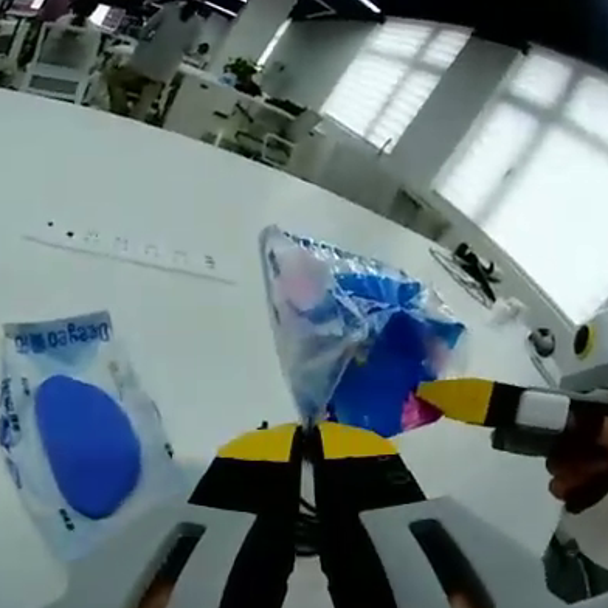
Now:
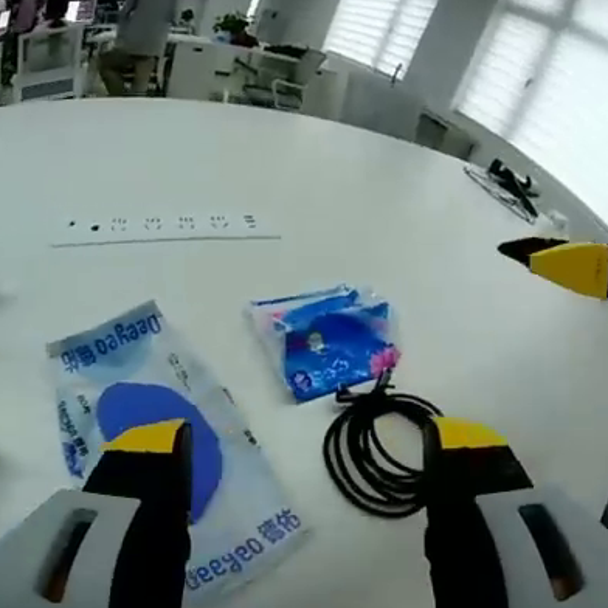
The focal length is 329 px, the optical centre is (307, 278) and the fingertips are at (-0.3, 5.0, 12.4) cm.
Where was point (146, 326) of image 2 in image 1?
[96, 332]
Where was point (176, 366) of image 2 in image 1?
[114, 374]
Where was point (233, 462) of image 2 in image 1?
[149, 471]
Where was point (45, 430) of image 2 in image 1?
out of view
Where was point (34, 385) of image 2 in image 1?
out of view
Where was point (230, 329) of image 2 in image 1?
[169, 356]
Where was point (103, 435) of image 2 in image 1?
[36, 417]
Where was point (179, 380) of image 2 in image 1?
[114, 387]
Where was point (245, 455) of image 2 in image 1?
[162, 466]
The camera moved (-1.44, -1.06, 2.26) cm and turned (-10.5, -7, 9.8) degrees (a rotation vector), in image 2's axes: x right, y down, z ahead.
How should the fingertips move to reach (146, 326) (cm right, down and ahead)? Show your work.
In image 1: (96, 332)
Lens distortion: too large to triangulate
Estimated depth ~ 24.2 cm
Right of the camera ~ -13.1 cm
Down from the camera ~ 3.9 cm
From the fingertips = (right, down, depth) - fingertips = (-13.1, 3.9, 24.2) - (-0.3, 5.0, 12.4) = (-12.8, -1.1, 11.8) cm
Would the fingertips close on that exact spot? no
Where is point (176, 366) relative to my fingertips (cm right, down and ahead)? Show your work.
In image 1: (114, 374)
Lens distortion: too large to triangulate
Estimated depth ~ 23.5 cm
Right of the camera ~ -10.2 cm
Down from the camera ~ 6.9 cm
From the fingertips = (right, down, depth) - fingertips = (-10.2, 6.9, 23.5) - (-0.3, 5.0, 12.4) = (-9.9, 1.9, 11.1) cm
Would the fingertips close on that exact spot? no
